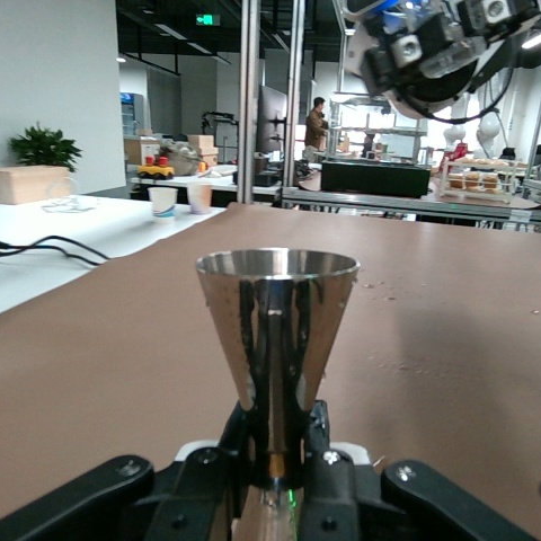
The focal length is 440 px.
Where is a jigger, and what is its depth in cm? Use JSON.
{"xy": [275, 299], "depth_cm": 10.3}
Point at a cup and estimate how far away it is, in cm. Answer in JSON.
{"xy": [162, 197], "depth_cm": 110.6}
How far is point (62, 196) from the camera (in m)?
1.35
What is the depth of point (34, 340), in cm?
45.5
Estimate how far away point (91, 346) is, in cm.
45.3
